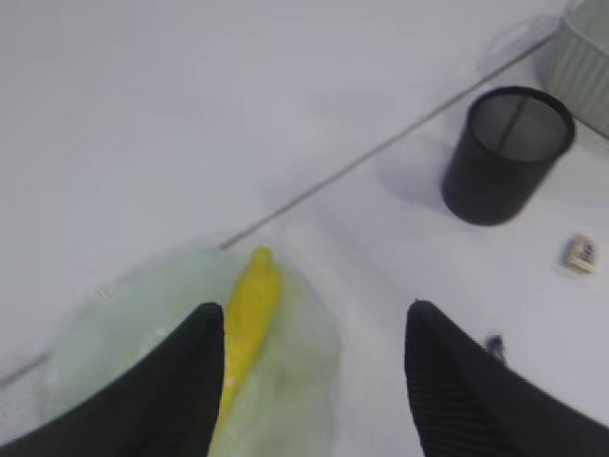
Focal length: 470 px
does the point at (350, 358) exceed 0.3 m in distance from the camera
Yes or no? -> Yes
